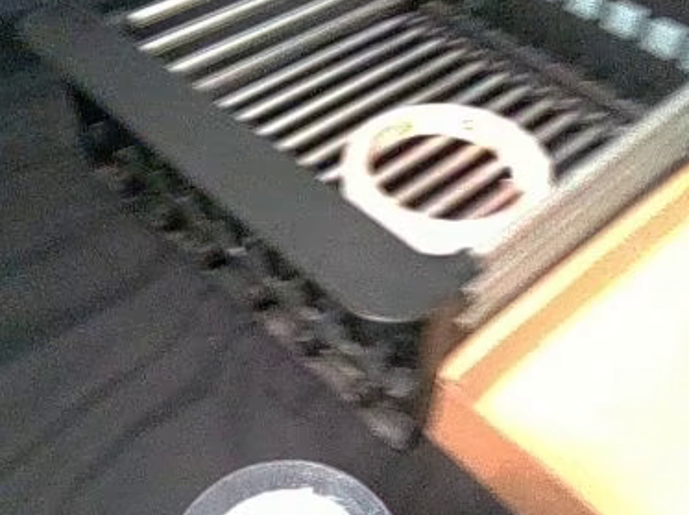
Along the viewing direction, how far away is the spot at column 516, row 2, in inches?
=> 17.1 in
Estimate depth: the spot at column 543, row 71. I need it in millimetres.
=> 414 mm
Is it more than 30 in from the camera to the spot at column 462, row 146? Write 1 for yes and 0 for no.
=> 0
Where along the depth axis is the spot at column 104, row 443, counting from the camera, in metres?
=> 0.264 m
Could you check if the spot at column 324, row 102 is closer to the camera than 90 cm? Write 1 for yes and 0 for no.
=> 1
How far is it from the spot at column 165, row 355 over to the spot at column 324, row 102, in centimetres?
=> 16.9 cm
